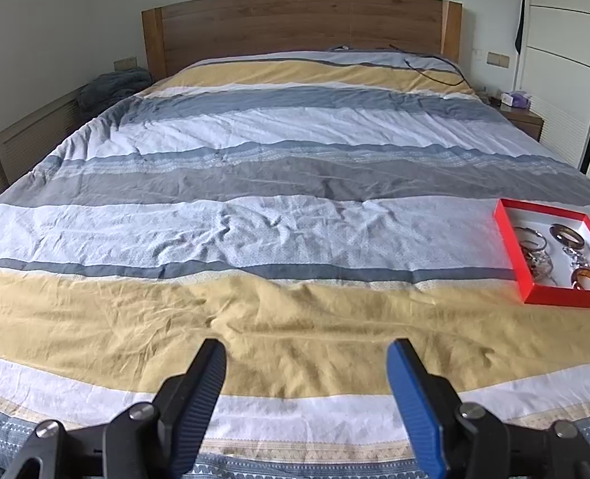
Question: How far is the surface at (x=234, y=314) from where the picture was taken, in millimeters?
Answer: Estimated at 375 mm.

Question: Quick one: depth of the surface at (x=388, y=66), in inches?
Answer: Depth: 57.0 in.

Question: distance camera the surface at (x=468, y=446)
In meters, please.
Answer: Approximately 0.063 m.

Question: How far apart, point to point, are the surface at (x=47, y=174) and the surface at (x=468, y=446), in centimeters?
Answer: Somewhere around 102.7 cm.

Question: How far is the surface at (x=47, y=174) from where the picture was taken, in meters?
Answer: Maybe 0.749 m.

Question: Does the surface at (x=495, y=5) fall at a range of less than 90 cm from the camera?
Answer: no

